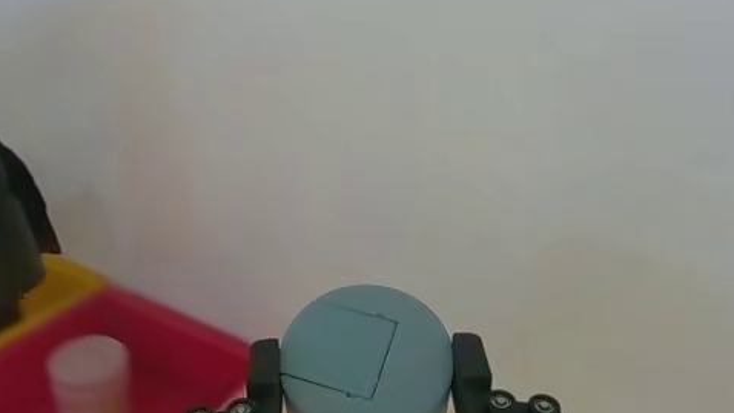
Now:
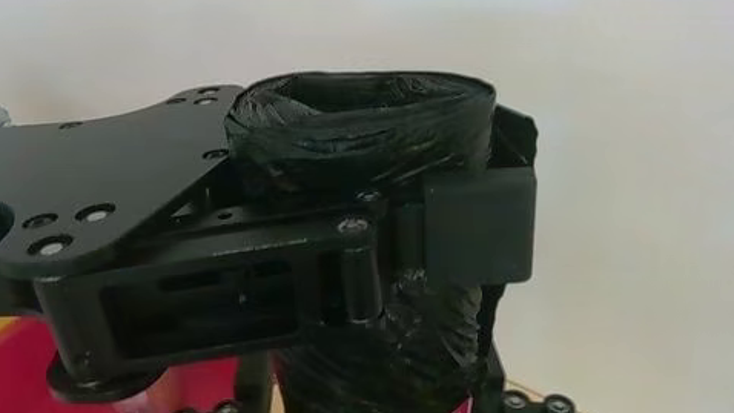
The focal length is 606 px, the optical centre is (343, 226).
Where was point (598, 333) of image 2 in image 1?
[502, 348]
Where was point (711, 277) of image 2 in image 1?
[579, 284]
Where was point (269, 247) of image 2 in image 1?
moved
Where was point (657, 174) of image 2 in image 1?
[532, 202]
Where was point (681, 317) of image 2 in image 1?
[562, 323]
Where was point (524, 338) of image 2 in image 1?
hidden
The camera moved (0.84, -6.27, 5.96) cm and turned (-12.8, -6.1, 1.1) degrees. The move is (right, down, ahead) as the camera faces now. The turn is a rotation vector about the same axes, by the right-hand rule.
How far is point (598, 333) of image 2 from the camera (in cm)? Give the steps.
Same point in image 1: (502, 348)
Lens distortion: small
Corrected for the turn = (502, 348) rotated by (12.8, 6.1, -1.1) degrees = (571, 209)
Parallax in y = 209 - 333 = -124 px
Pixels from centre = 209 - 226 = -17 px
Depth = (focal length * move down - pixels from centre * move ahead) / parallax = (606 * (-6.27) - (-17) * 5.96) / (-124) = (-3799.62 - (-101.32)) / (-124) = -3698.3 / (-124) = 29.8 cm
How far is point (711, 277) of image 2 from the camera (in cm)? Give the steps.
Same point in image 1: (579, 284)
Lens distortion: small
Corrected for the turn = (579, 284) rotated by (12.8, 6.1, -1.1) degrees = (658, 142)
Parallax in y = 142 - 277 = -135 px
Pixels from centre = 142 - 226 = -84 px
Depth = (focal length * move down - pixels from centre * move ahead) / parallax = (606 * (-6.27) - (-84) * 5.96) / (-135) = (-3799.62 - (-500.64)) / (-135) = -3298.98 / (-135) = 24.4 cm
